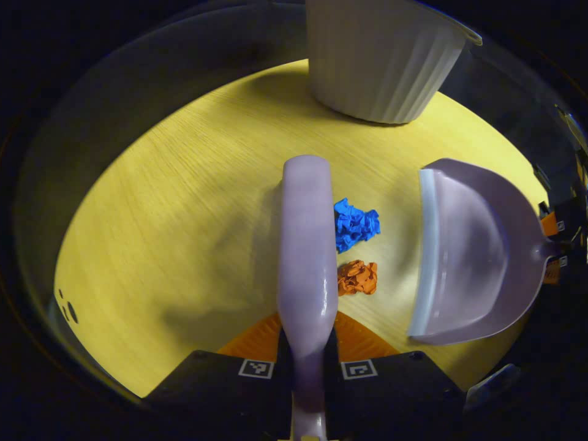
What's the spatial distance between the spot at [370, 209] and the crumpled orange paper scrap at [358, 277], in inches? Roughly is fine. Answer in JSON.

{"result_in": 3}

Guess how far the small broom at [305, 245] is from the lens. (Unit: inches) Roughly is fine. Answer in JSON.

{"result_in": 4}

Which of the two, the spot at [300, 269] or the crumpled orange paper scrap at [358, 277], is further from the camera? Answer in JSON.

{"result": "crumpled orange paper scrap at [358, 277]"}

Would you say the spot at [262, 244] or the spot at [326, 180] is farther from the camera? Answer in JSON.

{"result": "spot at [262, 244]"}

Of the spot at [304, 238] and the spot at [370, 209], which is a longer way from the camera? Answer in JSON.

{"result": "spot at [370, 209]"}

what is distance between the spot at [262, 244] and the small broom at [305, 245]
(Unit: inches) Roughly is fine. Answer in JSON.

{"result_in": 4}

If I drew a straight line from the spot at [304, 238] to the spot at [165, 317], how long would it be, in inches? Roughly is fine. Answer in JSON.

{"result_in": 8}

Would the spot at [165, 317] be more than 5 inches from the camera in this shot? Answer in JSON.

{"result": true}

